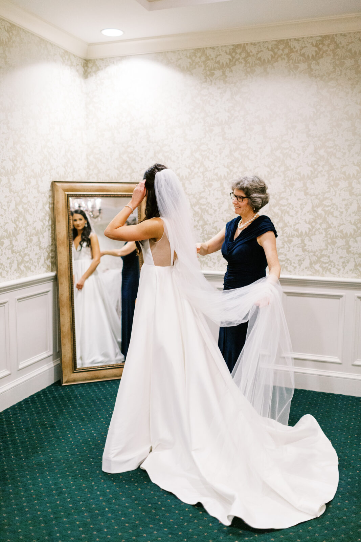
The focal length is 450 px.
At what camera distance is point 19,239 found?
11.6ft

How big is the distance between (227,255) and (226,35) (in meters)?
1.99

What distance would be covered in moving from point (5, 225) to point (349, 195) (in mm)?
2671

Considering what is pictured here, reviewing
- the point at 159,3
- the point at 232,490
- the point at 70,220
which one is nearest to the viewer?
the point at 232,490

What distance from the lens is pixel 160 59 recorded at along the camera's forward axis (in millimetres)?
4004

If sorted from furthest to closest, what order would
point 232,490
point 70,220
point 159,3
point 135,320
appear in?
point 70,220, point 159,3, point 135,320, point 232,490

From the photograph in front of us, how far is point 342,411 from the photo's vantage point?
3.39m

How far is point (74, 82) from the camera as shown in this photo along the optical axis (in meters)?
4.11

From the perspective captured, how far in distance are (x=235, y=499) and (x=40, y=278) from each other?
2355 millimetres

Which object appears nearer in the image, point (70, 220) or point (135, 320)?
point (135, 320)

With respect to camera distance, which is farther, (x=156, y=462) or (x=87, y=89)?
(x=87, y=89)

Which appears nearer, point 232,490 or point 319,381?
point 232,490

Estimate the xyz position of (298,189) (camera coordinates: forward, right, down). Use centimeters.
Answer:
(374, 97, -67)

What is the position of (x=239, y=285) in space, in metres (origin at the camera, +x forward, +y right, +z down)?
(2.94, 0.38, 0.09)

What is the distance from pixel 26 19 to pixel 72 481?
3.22 metres

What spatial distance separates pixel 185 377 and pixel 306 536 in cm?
94

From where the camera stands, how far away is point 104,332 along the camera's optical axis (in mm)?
4023

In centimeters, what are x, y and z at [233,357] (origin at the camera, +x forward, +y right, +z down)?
(293, 34, 56)

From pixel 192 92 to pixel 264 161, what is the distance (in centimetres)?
88

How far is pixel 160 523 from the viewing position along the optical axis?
2.12m

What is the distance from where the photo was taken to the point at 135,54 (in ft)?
13.4

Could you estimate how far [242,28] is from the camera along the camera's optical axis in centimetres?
366

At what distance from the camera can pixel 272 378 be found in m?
2.40
